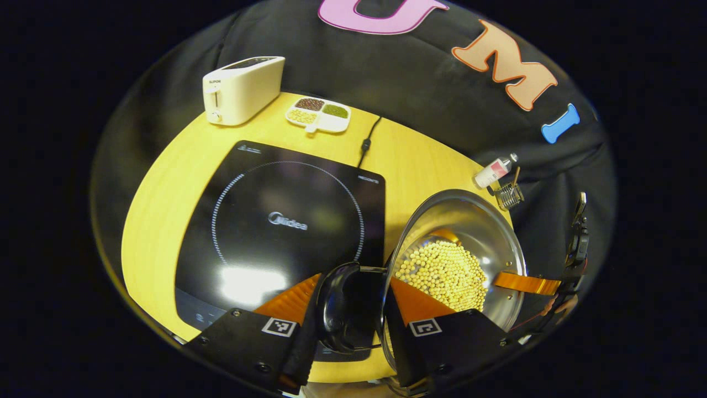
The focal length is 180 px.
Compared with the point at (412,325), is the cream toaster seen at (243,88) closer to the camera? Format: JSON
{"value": false}
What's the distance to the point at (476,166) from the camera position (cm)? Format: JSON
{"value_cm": 55.6}
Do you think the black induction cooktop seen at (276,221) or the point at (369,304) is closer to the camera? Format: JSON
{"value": "point at (369,304)"}
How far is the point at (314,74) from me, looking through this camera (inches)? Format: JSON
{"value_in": 13.9}
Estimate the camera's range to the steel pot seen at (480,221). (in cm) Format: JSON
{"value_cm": 19.5}
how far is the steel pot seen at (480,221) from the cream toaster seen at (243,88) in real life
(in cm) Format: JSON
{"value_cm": 46.9}
